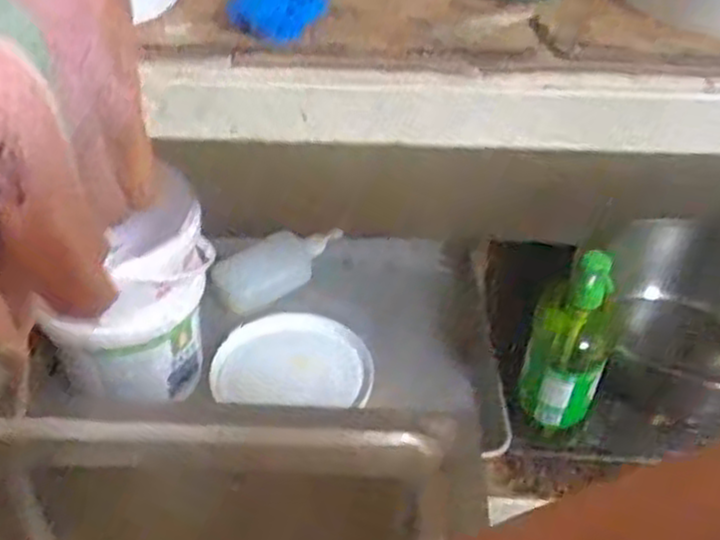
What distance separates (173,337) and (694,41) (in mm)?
627

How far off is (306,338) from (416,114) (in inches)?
20.71

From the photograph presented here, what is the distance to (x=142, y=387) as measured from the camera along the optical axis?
37.24 inches

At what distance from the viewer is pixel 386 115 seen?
58.7 cm

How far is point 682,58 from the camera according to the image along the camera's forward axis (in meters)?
0.603

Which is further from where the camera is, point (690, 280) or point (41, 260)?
point (690, 280)

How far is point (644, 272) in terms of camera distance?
1.120 meters

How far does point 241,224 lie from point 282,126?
55.5 cm

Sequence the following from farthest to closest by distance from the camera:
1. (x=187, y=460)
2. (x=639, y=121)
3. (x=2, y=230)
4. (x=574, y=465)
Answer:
(x=574, y=465)
(x=187, y=460)
(x=639, y=121)
(x=2, y=230)

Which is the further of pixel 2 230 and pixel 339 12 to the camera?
pixel 339 12

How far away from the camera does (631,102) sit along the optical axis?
58.0 cm

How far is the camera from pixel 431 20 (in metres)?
0.634

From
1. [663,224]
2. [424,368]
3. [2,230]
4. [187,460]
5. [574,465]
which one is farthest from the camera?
[424,368]

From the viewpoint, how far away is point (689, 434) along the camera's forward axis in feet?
3.071

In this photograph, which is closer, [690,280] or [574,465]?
[574,465]

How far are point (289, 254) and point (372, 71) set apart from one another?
58.2cm

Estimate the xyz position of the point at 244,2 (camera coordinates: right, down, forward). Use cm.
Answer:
(-8.8, -20.4, 60.1)

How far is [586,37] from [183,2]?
344mm

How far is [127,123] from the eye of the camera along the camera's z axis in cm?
41.4

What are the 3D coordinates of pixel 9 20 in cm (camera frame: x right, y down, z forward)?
(-14.0, -10.0, 31.1)

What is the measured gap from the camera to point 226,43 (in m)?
0.602

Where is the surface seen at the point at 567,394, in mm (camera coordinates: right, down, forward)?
(235, 141, 910)

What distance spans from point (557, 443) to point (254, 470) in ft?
1.209
